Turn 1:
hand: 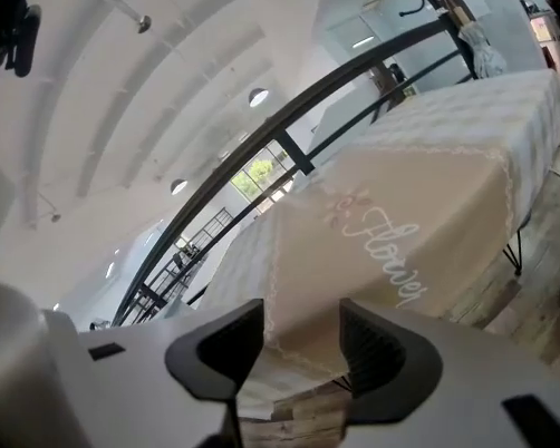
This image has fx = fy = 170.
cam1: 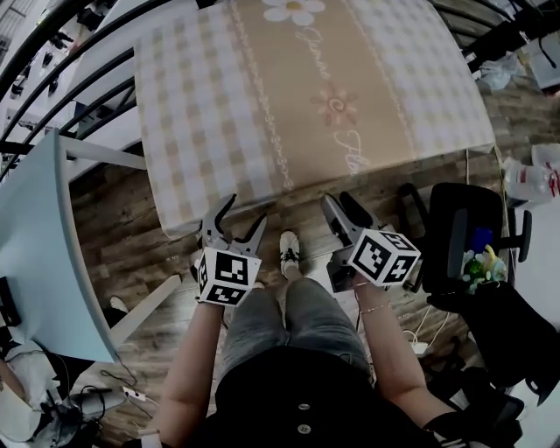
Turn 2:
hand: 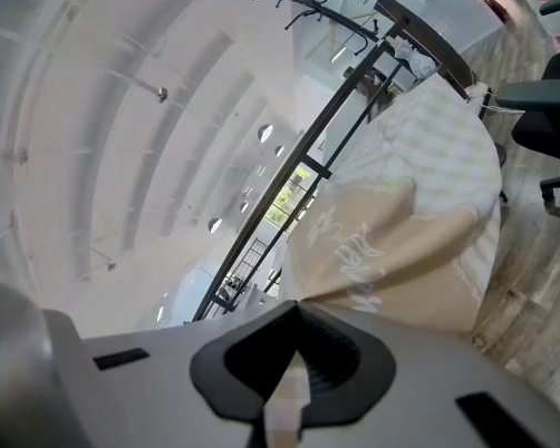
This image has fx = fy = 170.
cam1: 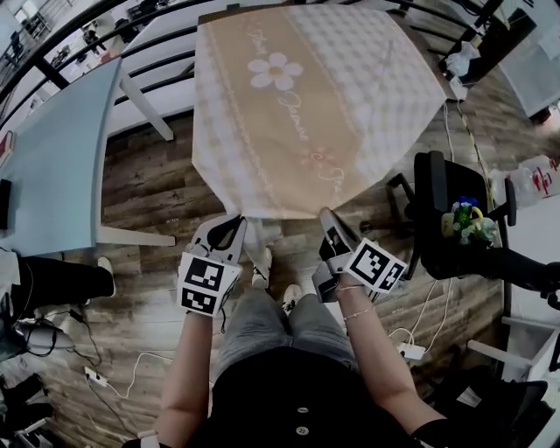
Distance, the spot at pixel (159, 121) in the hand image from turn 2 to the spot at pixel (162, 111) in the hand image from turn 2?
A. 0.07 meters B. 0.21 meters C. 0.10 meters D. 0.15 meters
B
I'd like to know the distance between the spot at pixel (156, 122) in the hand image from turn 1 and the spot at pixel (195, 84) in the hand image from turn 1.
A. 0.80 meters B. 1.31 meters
B
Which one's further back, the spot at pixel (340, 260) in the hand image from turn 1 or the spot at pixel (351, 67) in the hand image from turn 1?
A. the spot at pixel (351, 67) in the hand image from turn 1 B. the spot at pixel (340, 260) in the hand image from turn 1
A
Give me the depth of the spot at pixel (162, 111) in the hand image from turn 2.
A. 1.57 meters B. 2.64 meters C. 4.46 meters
B
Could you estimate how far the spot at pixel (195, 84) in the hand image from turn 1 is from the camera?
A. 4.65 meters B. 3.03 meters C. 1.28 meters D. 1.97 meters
B
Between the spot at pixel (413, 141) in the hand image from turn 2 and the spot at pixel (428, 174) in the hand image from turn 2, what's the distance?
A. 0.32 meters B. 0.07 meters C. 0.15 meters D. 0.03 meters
C
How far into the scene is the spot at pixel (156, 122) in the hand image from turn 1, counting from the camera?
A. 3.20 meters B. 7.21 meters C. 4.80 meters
A
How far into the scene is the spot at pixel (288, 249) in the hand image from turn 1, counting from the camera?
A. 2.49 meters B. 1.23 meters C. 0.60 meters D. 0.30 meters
D
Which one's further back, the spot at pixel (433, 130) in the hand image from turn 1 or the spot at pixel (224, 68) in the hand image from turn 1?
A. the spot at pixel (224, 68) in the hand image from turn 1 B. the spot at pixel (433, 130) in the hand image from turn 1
A
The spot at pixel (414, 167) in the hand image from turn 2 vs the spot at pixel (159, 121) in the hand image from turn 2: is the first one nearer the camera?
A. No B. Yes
B
